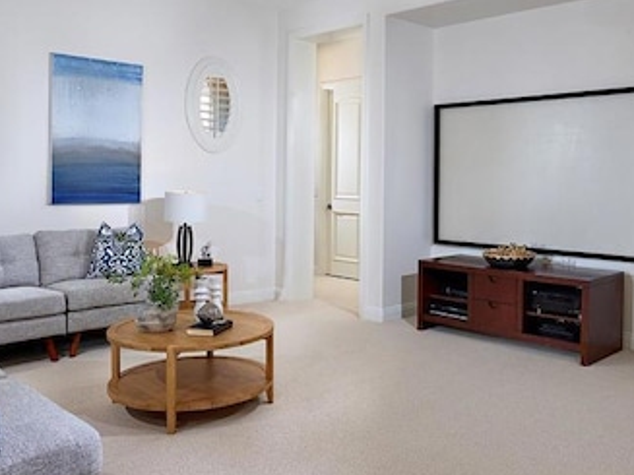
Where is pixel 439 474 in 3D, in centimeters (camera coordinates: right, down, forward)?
(54, 102, 295)

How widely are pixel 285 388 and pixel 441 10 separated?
3.35 metres

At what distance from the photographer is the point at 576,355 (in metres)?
4.83

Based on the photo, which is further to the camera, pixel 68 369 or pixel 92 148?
pixel 92 148

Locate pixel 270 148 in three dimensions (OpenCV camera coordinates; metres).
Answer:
(-0.46, -0.91, 6.87)

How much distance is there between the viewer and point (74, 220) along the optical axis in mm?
5691

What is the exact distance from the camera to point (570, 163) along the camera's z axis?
5157mm

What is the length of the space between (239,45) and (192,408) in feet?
13.6

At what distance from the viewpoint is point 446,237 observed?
6205 mm

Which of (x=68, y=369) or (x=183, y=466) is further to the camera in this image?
(x=68, y=369)

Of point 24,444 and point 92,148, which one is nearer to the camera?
point 24,444

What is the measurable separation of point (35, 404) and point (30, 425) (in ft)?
0.89

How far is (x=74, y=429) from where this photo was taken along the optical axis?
7.81ft

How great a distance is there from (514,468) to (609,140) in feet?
9.58

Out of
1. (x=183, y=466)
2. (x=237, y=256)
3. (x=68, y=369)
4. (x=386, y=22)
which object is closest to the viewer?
(x=183, y=466)

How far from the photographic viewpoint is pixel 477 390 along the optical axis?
4076mm

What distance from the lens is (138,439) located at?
342 cm

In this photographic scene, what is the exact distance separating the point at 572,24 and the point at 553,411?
3.12 m

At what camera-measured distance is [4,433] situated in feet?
7.63

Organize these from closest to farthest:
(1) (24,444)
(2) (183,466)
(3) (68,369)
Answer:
(1) (24,444) < (2) (183,466) < (3) (68,369)

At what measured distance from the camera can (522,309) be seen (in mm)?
4973

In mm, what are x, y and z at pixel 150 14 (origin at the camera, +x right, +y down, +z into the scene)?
(-1459, -1977, 5987)

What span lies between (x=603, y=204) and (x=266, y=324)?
281 centimetres
